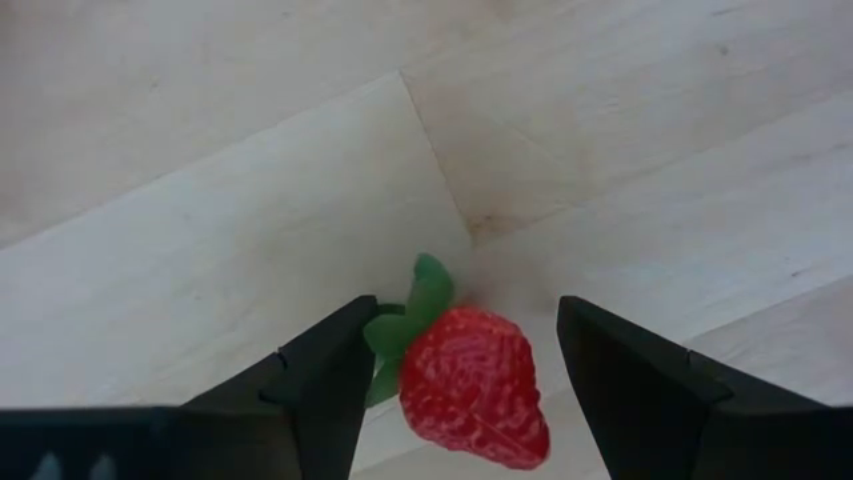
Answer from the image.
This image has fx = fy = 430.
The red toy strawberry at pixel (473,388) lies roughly 1.0 in from the fingertips.
